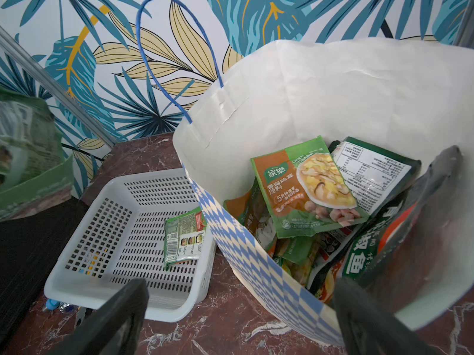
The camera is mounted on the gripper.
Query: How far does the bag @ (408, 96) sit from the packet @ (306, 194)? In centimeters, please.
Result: 16.0
